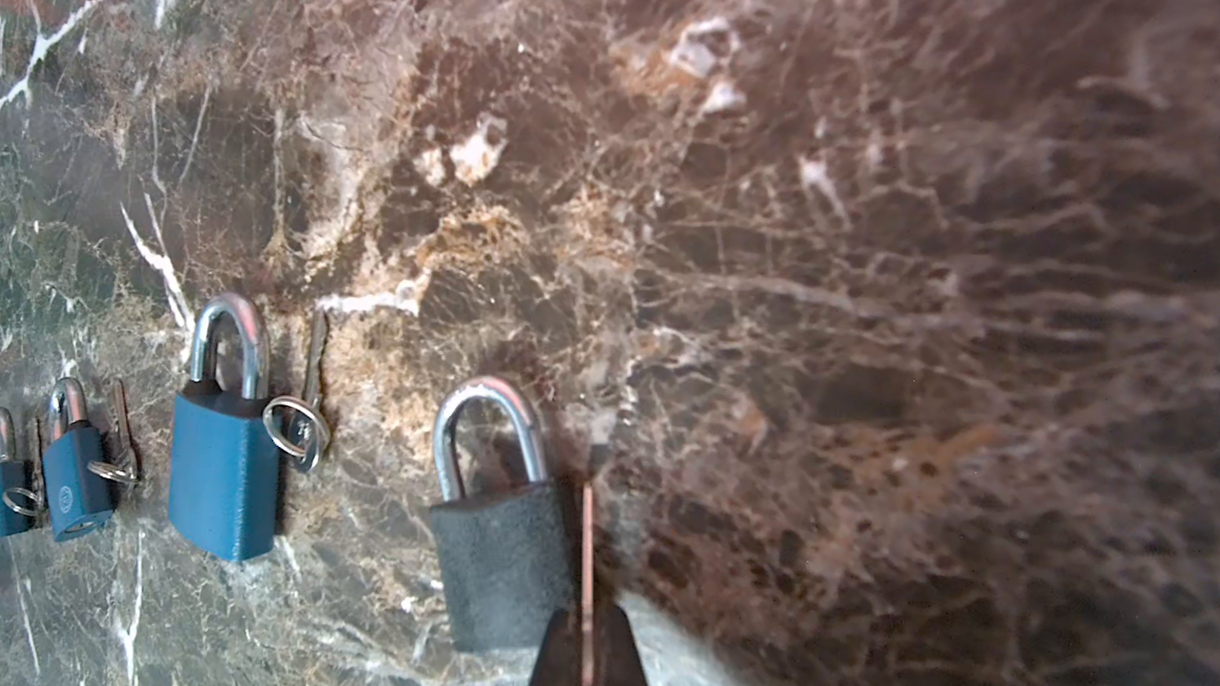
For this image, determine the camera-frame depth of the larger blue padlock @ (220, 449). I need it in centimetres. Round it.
16
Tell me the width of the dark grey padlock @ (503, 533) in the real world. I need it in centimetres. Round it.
3
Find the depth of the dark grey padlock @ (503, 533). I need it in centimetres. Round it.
10
